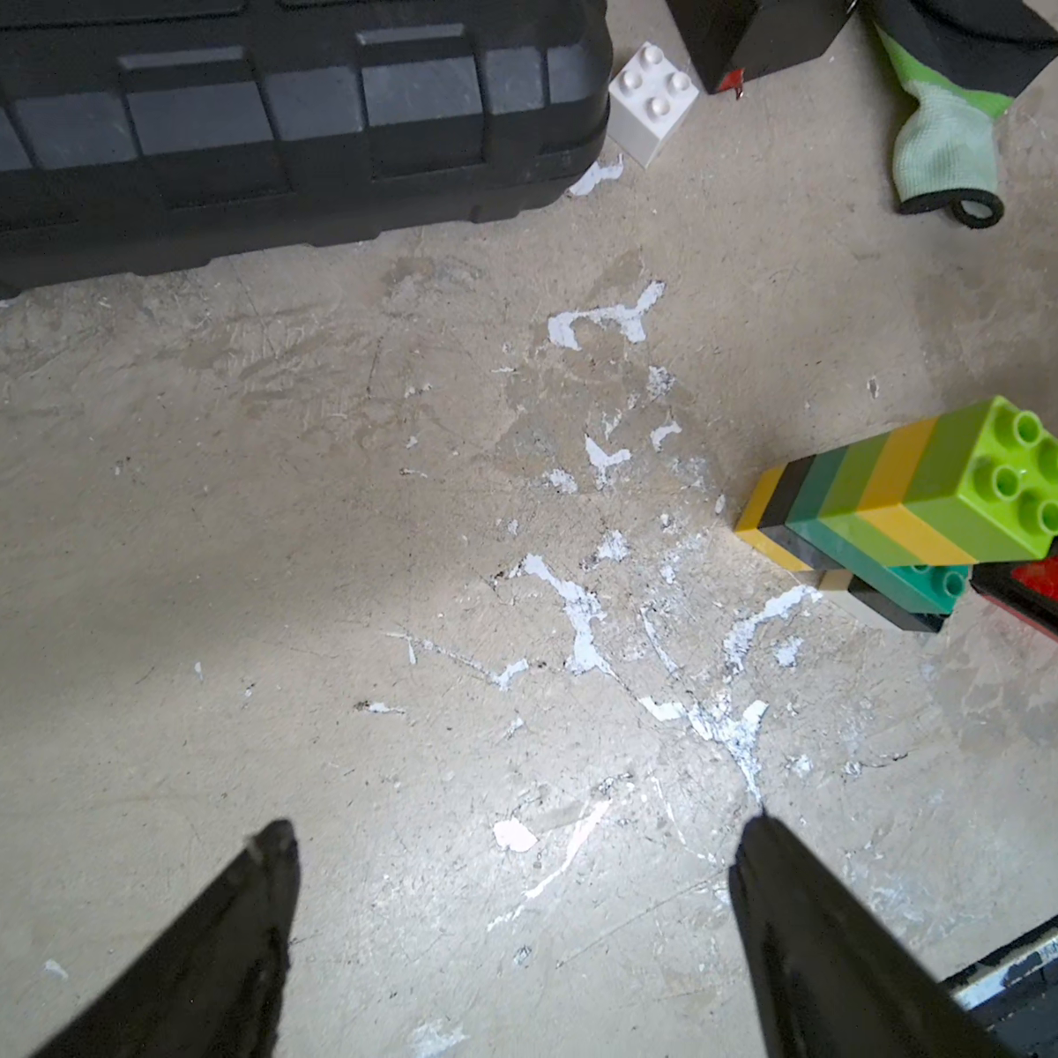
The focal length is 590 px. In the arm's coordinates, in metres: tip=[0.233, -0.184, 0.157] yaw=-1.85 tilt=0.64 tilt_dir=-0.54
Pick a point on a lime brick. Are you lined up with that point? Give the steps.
Lime brick: pixel (993, 479)
Spot straight below the gripper: (463, 707)
Gap right in the image: about 0.129 m
Gap up in the image: about 0.067 m
Image right, in the arm's axes = (cos(yaw), sin(yaw)) = (cos(-1.85), sin(-1.85)) = (-0.276, -0.961)
Image up, in the arm's axes = (-sin(yaw), cos(yaw)) = (0.961, -0.276)
Move = gap right * image right + gap up * image up = 0.129 * (-0.276, -0.961) + 0.067 * (0.961, -0.276) = (0.029, -0.142) m
Goal = tip + move = (0.233, -0.184) + (0.029, -0.142) = (0.262, -0.326) m
Length of the move = sqrt(0.029^2 + (-0.142)^2) = 0.145 m
Lined up (within 0.02 m)? 0.145 >= 0.02, so no
